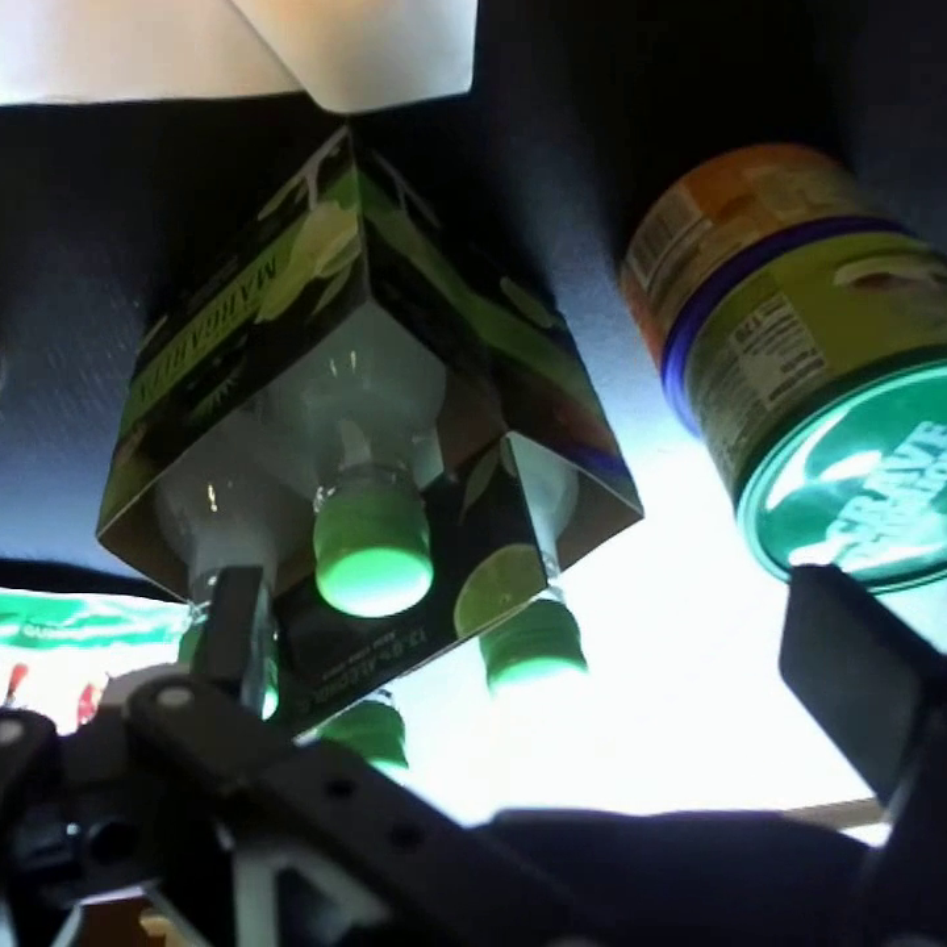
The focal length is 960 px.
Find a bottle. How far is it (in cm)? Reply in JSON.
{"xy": [357, 396], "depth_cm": 24.4}
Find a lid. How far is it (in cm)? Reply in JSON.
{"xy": [935, 464], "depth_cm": 24.7}
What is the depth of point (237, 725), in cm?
10.9
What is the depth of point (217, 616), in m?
0.135
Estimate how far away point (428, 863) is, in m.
0.081
